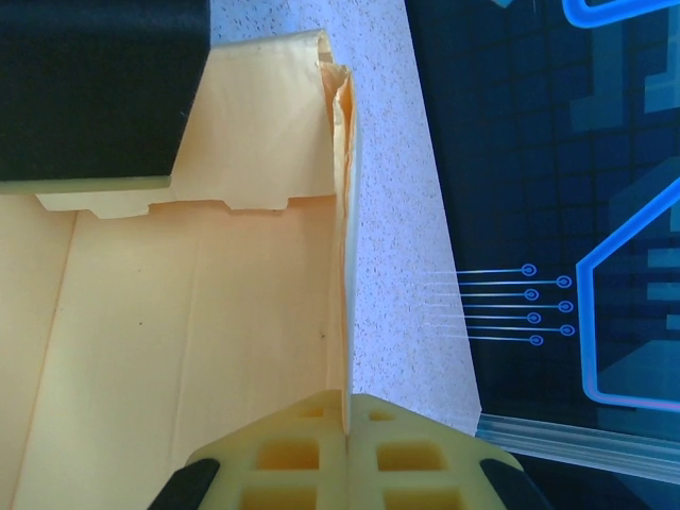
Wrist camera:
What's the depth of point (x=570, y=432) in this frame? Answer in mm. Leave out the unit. 601
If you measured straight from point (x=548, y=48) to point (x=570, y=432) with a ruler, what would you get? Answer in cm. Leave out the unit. 51.7
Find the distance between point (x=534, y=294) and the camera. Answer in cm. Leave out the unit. 53.9
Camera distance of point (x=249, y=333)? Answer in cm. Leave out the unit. 13.1
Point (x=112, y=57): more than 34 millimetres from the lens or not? yes
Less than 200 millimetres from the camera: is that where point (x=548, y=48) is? no
